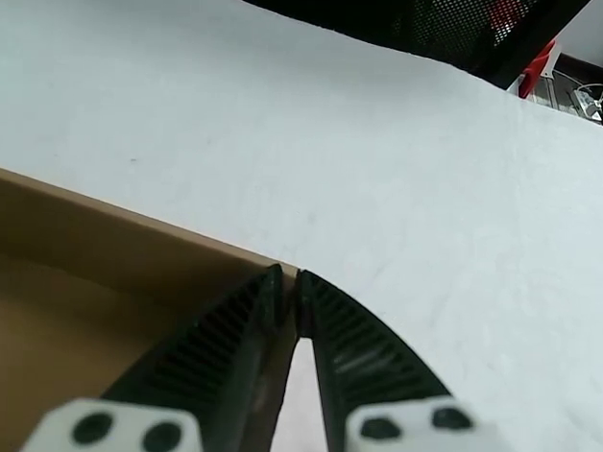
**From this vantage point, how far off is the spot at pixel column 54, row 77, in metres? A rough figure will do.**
About 0.24 meters from the camera.

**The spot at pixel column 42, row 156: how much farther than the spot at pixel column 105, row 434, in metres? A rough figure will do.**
About 0.14 meters.

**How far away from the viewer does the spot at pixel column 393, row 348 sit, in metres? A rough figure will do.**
It's roughly 0.10 meters from the lens.

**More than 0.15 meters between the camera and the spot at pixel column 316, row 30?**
yes

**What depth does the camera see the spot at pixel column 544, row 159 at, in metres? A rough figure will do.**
I'd estimate 0.30 meters.

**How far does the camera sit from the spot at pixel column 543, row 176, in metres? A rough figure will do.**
0.29 meters or so.

